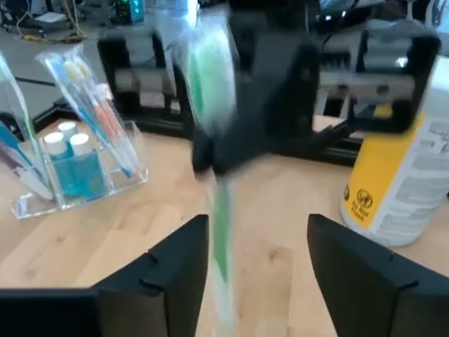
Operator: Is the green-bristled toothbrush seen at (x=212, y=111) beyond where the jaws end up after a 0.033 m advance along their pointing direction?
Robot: No
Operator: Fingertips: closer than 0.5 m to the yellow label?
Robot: Yes
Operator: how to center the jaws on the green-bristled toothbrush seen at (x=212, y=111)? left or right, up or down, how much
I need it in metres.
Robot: 0.02 m left; 0.04 m up
